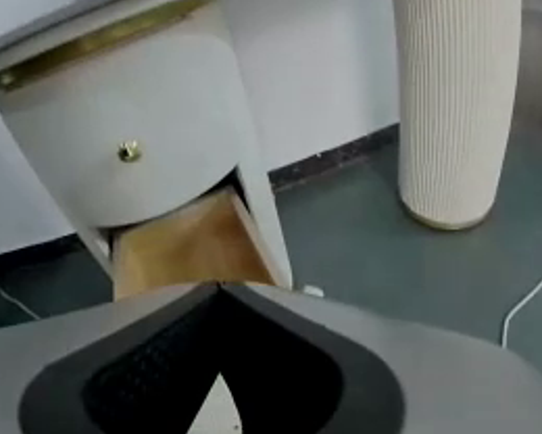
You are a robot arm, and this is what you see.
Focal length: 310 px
> Depth-wise, which is further back, the spot at pixel [365, 174] or the spot at pixel [124, 90]?
the spot at pixel [365, 174]
> Which object, the spot at pixel [497, 13] or the spot at pixel [382, 278], has more distance to the camera?
the spot at pixel [382, 278]
> Please determine how far apart the spot at pixel [351, 213] and the spot at pixel [124, 90] are.
77.7 centimeters
> what depth is the spot at pixel [478, 282] at
72.1 centimeters
> What's the camera depth reading for the spot at pixel [351, 213]?
94.9 centimeters
> Quick check: how far is the spot at pixel [365, 174] from the spot at pixel [76, 17]?
97.1 centimeters
